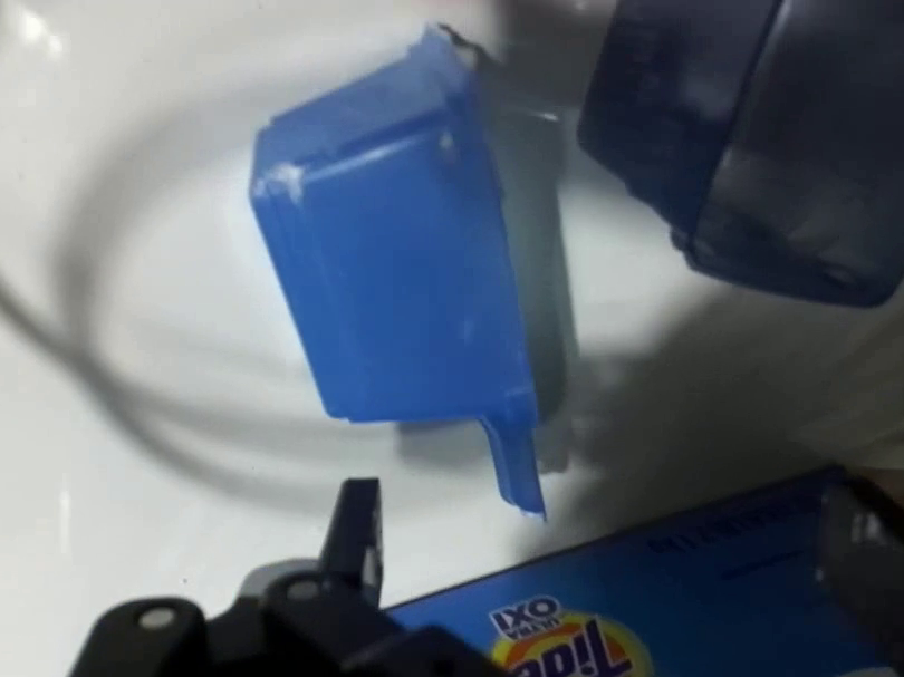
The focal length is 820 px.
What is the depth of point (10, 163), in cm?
17.3
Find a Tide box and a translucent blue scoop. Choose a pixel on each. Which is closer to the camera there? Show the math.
Tide box: at (682, 603), depth ≈ 25.6 cm
Translucent blue scoop: at (374, 174), depth ≈ 14.8 cm
Comparison: 14.8 < 25.6
Answer: translucent blue scoop
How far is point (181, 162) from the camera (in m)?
0.184
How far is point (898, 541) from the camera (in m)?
0.132
